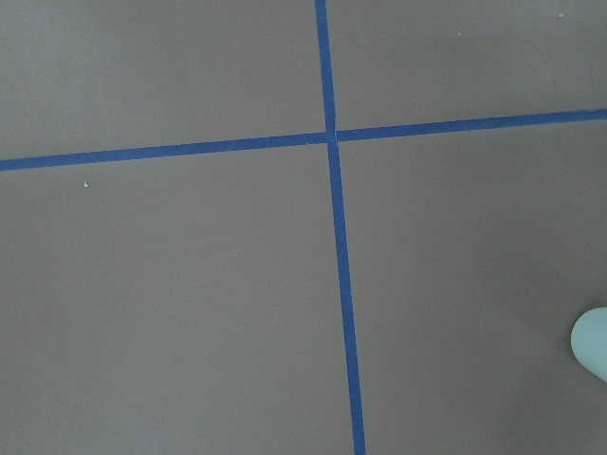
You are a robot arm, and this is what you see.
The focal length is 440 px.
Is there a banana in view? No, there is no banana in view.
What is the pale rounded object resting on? It appears to be on the grey surface.
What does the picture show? A plain grey surface crossed by two blue lines, with a pale, rounded object partly in view at the right edge.
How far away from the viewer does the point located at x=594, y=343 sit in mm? I'd say 352 millimetres.
